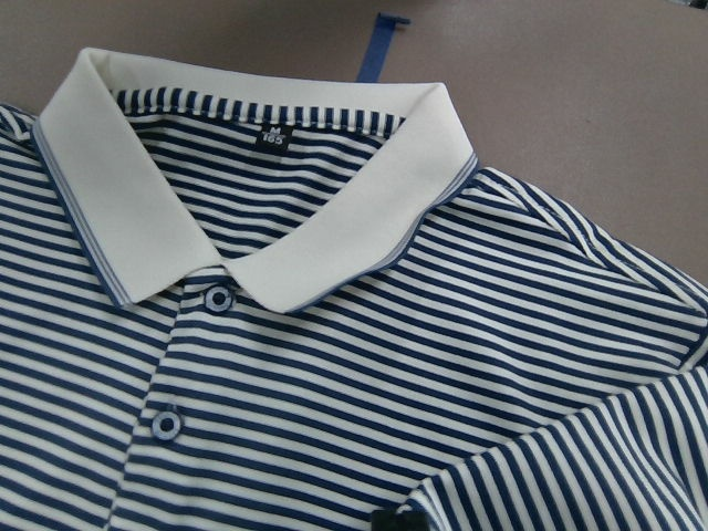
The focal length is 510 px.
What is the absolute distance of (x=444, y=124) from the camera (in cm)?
22.6

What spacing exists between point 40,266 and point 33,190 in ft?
0.111

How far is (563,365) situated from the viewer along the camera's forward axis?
204 mm

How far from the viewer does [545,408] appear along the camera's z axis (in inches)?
7.80

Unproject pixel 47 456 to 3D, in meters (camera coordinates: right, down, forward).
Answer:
(-0.109, 0.068, 0.181)

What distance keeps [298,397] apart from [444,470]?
6.0 cm

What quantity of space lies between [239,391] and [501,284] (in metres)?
0.113

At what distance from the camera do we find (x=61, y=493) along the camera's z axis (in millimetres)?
178

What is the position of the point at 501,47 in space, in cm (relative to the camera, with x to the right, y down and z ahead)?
(7.2, -10.7, 25.3)

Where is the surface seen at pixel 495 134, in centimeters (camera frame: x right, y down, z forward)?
(6.5, -6.0, 23.9)

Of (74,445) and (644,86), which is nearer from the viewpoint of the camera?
(74,445)

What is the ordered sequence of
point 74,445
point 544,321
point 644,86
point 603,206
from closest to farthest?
point 74,445, point 544,321, point 603,206, point 644,86

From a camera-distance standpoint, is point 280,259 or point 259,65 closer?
point 280,259

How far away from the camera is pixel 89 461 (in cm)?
18.1

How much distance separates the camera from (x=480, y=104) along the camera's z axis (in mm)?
243

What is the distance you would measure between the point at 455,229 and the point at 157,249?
12.4 centimetres

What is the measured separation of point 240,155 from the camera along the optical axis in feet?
0.741

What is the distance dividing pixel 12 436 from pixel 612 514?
0.694 ft

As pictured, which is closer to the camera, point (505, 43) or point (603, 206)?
point (603, 206)

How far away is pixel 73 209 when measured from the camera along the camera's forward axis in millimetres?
212

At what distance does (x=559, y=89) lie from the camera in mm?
247

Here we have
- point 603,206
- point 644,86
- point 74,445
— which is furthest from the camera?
point 644,86

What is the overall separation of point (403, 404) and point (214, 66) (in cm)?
17.7
